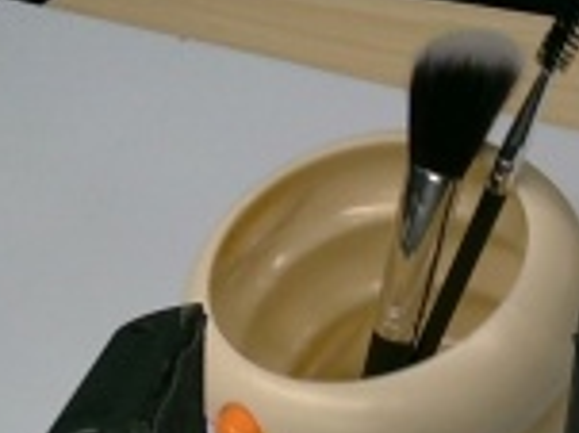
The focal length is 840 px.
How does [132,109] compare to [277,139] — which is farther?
[132,109]

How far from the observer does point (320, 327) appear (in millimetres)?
259

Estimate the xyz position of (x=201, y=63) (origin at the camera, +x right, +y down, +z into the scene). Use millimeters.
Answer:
(-49, -84, 479)

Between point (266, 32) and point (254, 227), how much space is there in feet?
1.04

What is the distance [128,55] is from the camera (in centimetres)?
51.2

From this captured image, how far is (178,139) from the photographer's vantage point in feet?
1.43

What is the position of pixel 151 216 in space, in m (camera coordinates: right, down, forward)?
(-0.065, 0.001, 0.396)

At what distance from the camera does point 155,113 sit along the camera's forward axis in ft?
1.50

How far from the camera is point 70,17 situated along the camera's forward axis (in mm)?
574

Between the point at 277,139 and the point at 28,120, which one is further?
the point at 28,120

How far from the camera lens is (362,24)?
1.625 feet

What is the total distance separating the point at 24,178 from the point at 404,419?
33.7cm

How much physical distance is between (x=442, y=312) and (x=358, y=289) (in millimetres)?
48

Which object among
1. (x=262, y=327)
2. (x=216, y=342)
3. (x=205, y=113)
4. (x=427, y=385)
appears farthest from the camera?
(x=205, y=113)

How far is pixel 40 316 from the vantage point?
37.2 centimetres

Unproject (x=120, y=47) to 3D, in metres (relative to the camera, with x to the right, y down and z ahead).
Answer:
(-0.102, -0.101, 0.521)

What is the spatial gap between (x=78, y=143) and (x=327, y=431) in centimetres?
32.4

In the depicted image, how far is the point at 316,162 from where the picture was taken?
0.23 metres

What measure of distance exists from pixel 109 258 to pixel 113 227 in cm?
2.0

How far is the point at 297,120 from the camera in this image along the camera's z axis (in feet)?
1.35

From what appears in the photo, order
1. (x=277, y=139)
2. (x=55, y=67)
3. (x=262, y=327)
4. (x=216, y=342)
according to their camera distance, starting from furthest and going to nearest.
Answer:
(x=55, y=67) > (x=277, y=139) > (x=262, y=327) > (x=216, y=342)

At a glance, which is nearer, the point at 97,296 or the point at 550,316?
the point at 550,316
